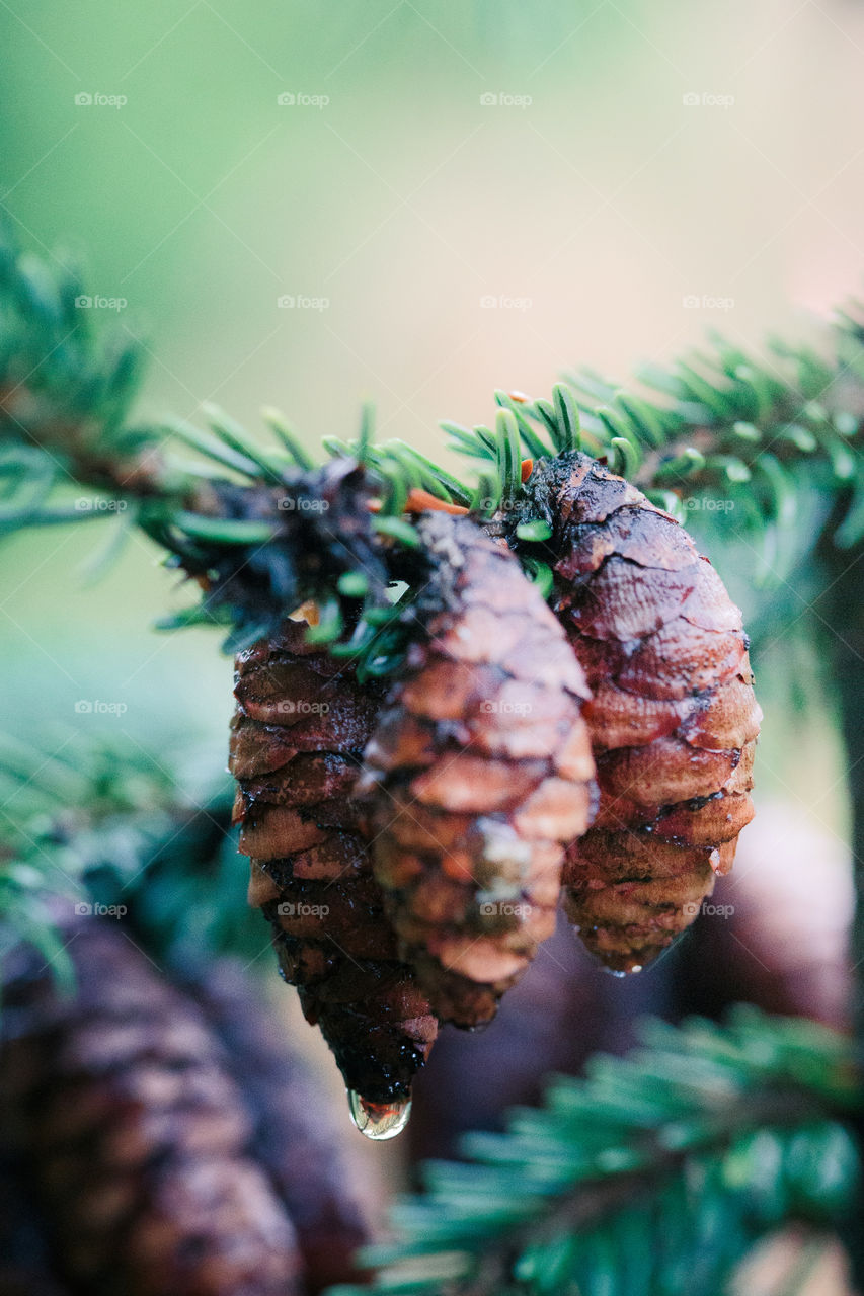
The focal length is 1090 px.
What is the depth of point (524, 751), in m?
0.08
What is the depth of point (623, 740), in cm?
9.1
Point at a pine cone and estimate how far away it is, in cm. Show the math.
Pixel: (647, 711)
Opposite edges: (624, 481), (671, 940)
Size in the image = sqrt((671 - 624)**2 + (940 - 481)**2) = 461 px
Physical size ~ 4.0 cm
Depth = focal length * physical size / size in the image = 1090 * 4.0 / 461 = 9.5 cm
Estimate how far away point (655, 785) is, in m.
0.09
